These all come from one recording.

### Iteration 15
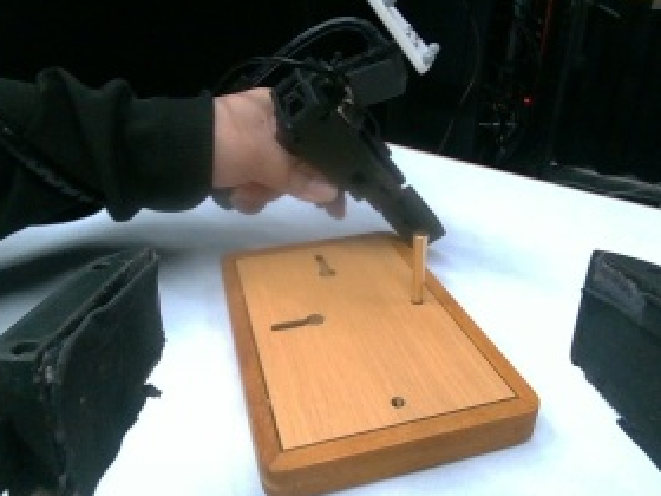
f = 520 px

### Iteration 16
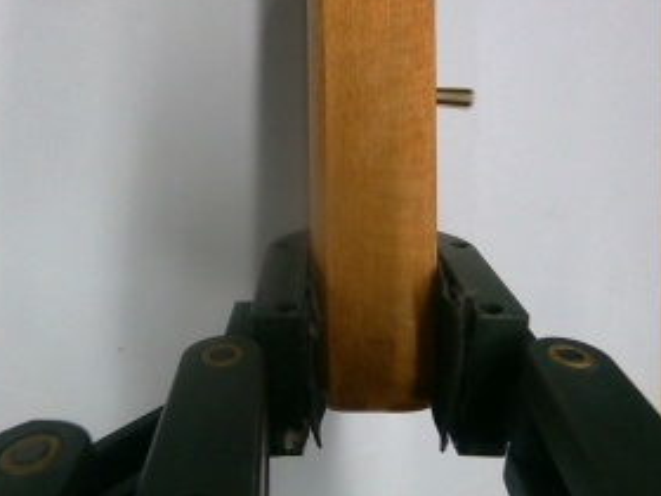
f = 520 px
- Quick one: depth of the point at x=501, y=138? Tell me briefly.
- The camera is 27.0cm from the point at x=501, y=138.
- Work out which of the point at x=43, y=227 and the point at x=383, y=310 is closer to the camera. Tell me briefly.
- The point at x=383, y=310, by the look of it.
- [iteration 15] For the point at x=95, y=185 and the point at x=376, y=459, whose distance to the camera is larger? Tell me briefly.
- The farther one is the point at x=95, y=185.
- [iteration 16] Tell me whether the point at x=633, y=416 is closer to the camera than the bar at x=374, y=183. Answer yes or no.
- yes
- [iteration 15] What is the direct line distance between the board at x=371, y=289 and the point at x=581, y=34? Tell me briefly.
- Somewhere around 153.4cm.
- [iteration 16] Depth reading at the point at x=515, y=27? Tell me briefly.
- Looks like 27.8cm.
